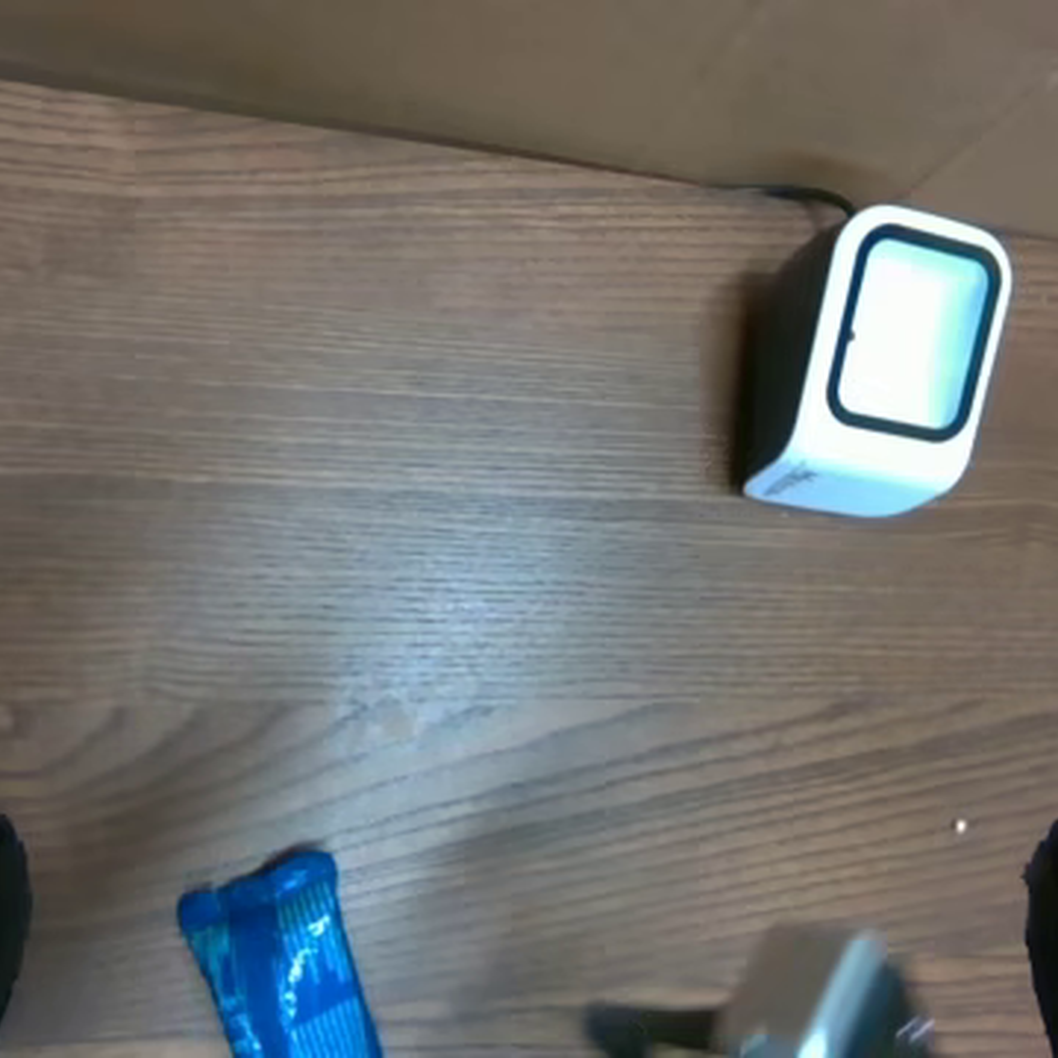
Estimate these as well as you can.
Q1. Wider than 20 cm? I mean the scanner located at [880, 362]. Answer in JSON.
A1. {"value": false}

